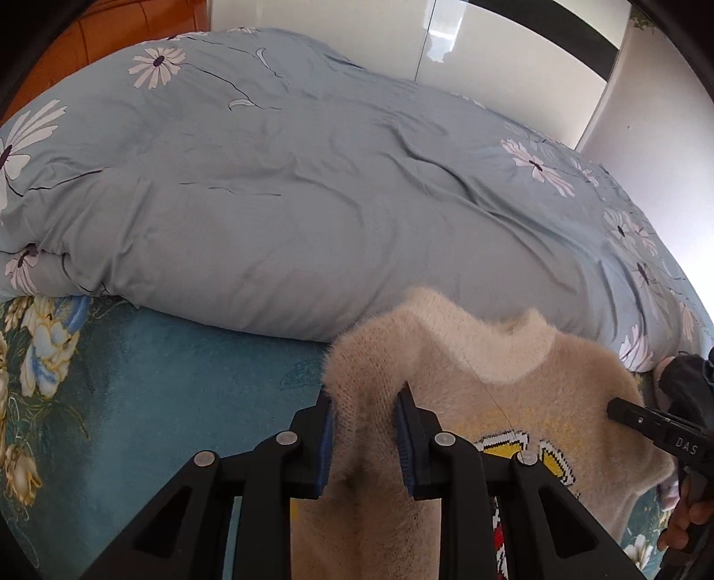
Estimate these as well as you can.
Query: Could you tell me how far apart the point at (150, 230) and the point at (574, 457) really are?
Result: 37.4cm
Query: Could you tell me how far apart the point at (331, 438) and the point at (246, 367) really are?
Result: 11.8cm
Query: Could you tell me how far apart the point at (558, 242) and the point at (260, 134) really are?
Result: 43.0cm
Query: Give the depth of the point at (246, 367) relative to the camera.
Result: 18.4cm
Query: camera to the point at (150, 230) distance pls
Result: 15.2cm
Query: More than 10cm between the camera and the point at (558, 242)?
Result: Yes
